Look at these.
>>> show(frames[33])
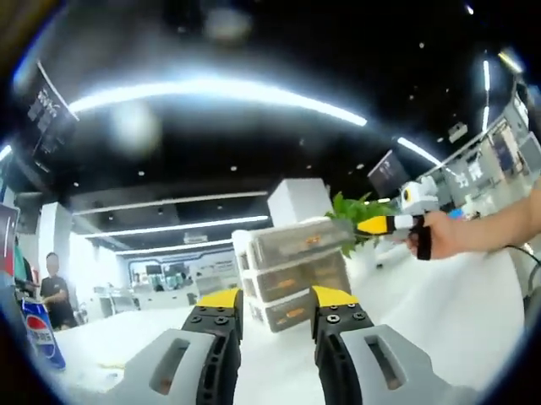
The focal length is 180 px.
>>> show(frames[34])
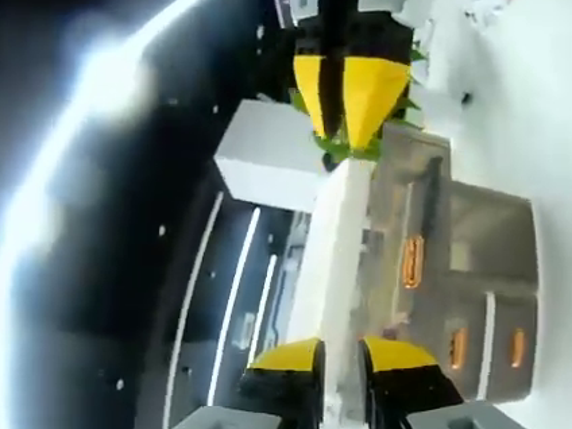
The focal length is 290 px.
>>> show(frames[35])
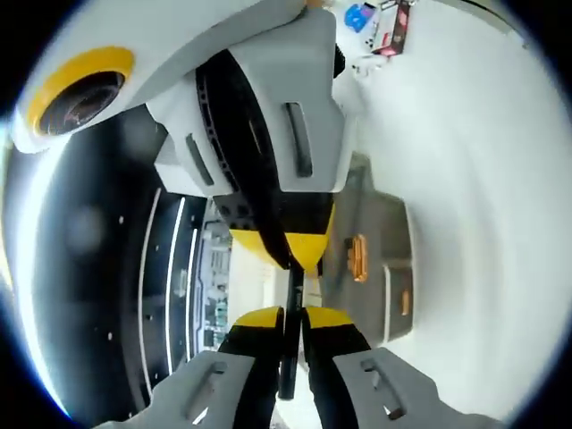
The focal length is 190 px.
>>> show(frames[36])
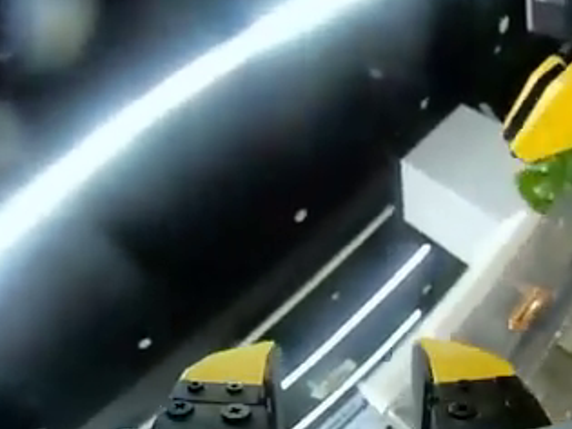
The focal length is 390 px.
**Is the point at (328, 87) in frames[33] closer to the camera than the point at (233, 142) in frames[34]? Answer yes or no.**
yes

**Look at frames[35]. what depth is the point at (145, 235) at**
2.63 metres

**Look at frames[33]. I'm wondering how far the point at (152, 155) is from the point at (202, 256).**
3.61 metres

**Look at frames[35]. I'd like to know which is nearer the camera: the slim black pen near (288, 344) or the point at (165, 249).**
the slim black pen near (288, 344)

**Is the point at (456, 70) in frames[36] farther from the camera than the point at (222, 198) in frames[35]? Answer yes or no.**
yes

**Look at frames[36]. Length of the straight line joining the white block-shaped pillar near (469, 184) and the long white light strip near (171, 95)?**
2.55 metres

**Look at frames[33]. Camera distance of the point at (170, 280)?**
4.23 metres

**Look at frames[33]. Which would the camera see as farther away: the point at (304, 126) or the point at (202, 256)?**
the point at (202, 256)

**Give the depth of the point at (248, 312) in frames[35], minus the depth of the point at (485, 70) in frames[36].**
-3.47 metres

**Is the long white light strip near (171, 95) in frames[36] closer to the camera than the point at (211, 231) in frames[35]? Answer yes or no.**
yes

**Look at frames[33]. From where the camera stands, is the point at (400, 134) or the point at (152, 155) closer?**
the point at (152, 155)

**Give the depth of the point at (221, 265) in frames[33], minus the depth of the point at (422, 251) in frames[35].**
4.87 metres

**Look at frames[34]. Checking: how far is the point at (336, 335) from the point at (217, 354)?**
4.73 metres

